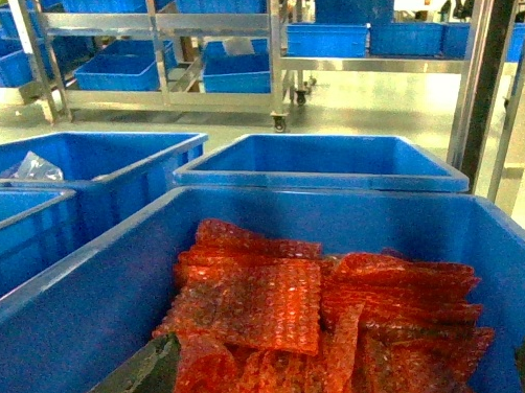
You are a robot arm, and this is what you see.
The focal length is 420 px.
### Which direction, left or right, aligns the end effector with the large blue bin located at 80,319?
Left

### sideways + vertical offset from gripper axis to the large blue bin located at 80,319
Left by 17cm / down by 11cm

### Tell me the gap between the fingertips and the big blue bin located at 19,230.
Roughly 41cm

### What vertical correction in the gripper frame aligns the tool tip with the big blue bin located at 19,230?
Down by 11cm

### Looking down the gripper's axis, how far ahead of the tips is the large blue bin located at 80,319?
Roughly 14cm

